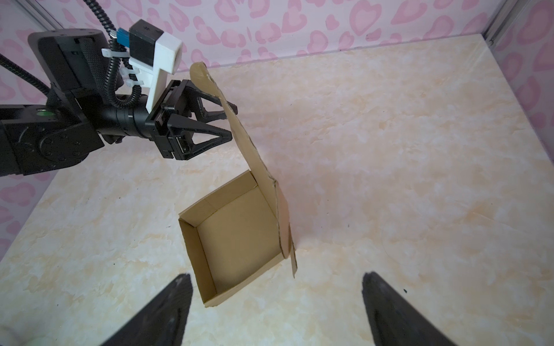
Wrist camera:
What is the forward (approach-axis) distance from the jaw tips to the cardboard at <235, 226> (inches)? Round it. about 9 in
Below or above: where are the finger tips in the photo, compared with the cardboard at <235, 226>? below
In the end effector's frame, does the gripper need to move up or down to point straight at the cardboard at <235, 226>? down
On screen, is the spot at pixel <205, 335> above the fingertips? no
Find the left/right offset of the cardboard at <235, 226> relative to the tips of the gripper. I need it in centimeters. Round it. 7 cm to the left
